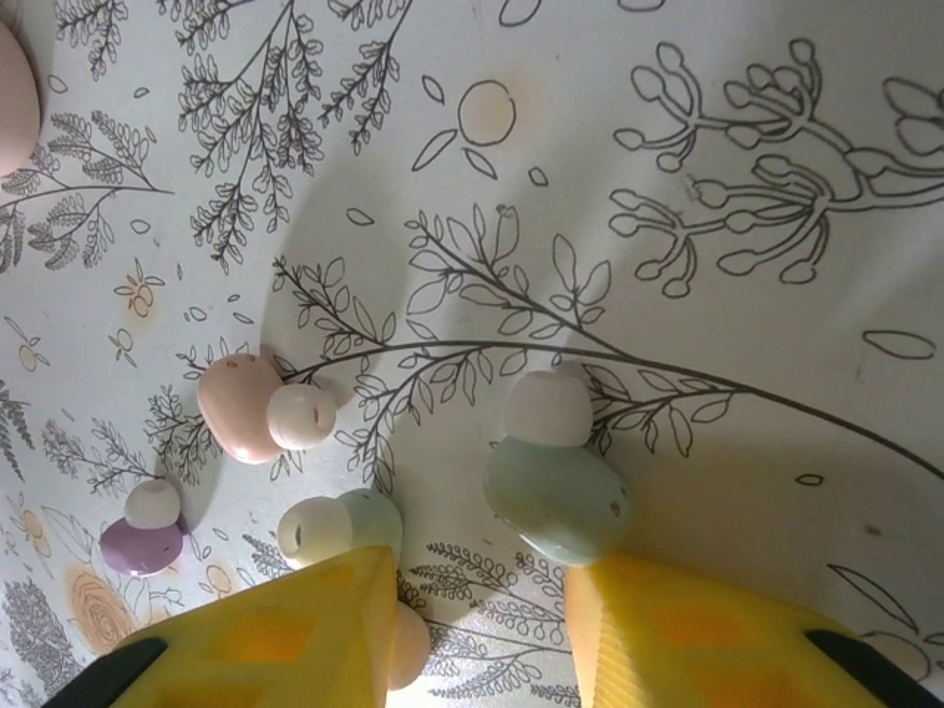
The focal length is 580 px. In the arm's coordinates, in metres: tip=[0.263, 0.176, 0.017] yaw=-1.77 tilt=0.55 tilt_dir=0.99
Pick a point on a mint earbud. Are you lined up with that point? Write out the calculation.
Mint earbud: at (553, 499)
Where the gripper would land: (503, 551)
Offset right in the picture ~ 0.013 m
Offset up in the picture ~ 0.019 m
Picture right, in the arm's axes = (cos(yaw), sin(yaw)) = (cos(-1.77), sin(-1.77)) = (-0.198, -0.980)
Picture up, in the arm's axes = (-sin(yaw), cos(yaw)) = (0.980, -0.198)
Move = offset right * picture right + offset up * picture up = 0.013 * (-0.198, -0.980) + 0.019 * (0.980, -0.198) = (0.016, -0.017) m
New position = tip + move = (0.263, 0.176) + (0.016, -0.017) = (0.279, 0.159) m
Length of the move = sqrt(0.016**2 + (-0.017)**2) = 0.023 m
Lined up (within 0.02 m)? 0.023 >= 0.02, so no
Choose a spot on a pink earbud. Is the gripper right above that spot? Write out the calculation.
Pink earbud: at (239, 406)
Where the gripper would land: (503, 551)
Offset right in the picture ~ -0.046 m
Offset up in the picture ~ 0.023 m
Picture right, in the arm's axes = (cos(yaw), sin(yaw)) = (cos(-1.77), sin(-1.77)) = (-0.198, -0.980)
Picture up, in the arm's axes = (-sin(yaw), cos(yaw)) = (0.980, -0.198)
Move = offset right * picture right + offset up * picture up = -0.046 * (-0.198, -0.980) + 0.023 * (0.980, -0.198) = (0.032, 0.041) m
New position = tip + move = (0.263, 0.176) + (0.032, 0.041) = (0.295, 0.217) m
Length of the move = sqrt(0.032**2 + 0.041**2) = 0.052 m
Lined up (within 0.02 m)? 0.052 >= 0.02, so no
